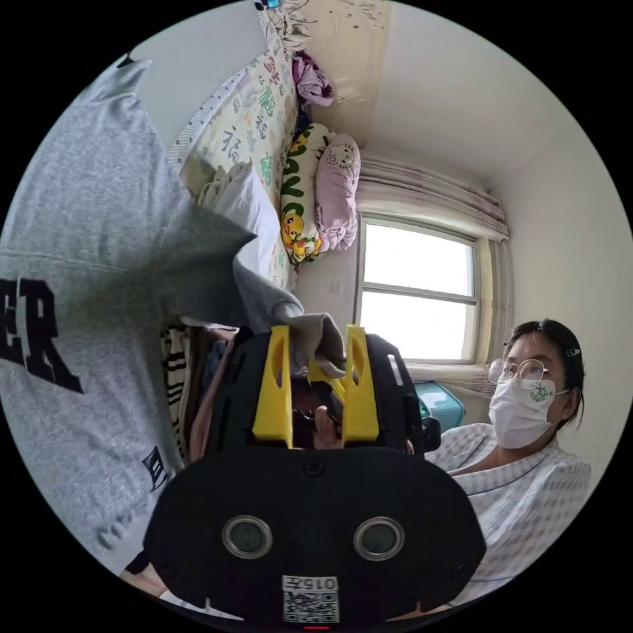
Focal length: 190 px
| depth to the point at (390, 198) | 1.19 meters |
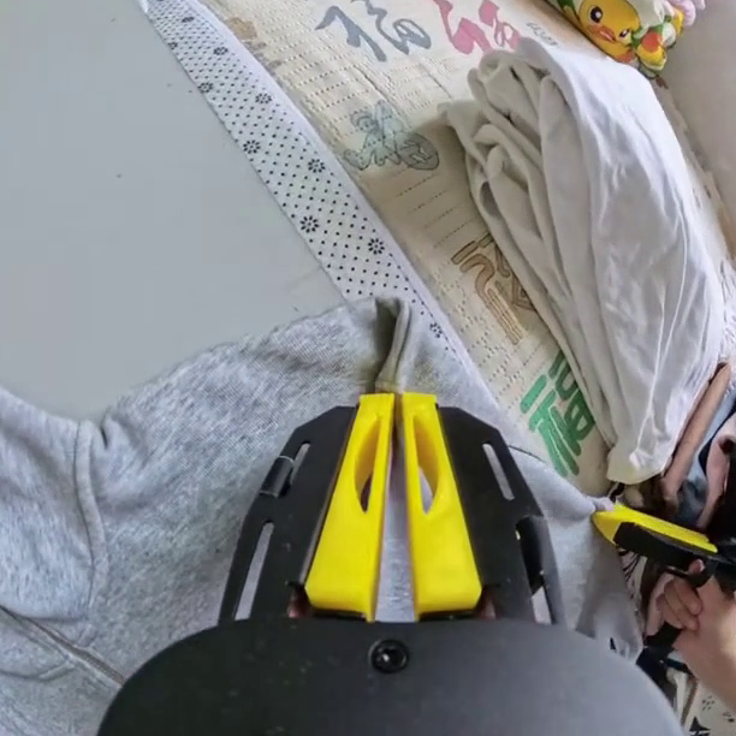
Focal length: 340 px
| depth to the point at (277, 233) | 0.16 meters |
